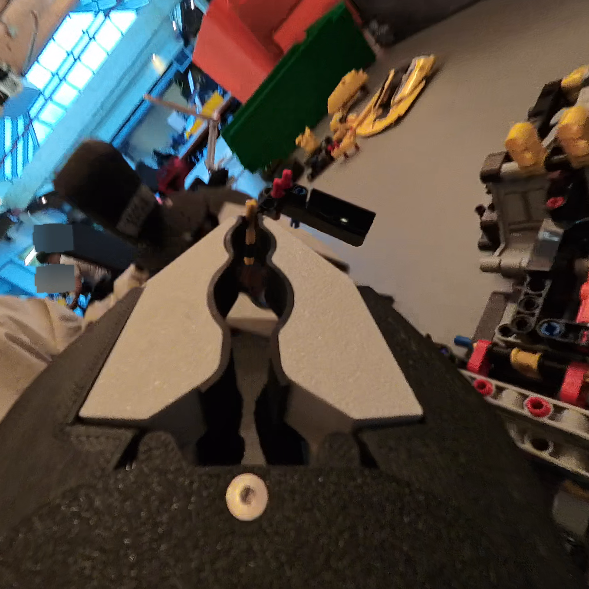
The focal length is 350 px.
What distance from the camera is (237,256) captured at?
123 mm

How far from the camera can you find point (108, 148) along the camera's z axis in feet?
0.625

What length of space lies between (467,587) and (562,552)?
17mm

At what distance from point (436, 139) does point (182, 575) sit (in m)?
0.332

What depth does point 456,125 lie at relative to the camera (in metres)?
0.288

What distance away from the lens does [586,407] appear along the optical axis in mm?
121

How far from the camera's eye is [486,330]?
16.5 cm

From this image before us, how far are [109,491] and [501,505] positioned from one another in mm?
58

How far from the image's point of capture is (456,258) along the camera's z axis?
215mm

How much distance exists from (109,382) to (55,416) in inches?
0.41

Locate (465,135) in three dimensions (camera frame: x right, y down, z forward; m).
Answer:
(0.129, -0.125, 0.274)

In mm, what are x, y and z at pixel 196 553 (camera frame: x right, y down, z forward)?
(-13, 32, 47)

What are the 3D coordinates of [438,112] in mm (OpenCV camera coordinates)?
(130, -170, 322)

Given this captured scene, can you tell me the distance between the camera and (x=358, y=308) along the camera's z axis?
0.300 ft

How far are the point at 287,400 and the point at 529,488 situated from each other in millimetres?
40

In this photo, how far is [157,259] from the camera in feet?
0.822

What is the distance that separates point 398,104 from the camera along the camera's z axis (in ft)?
1.232

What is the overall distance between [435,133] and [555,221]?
19.9 cm
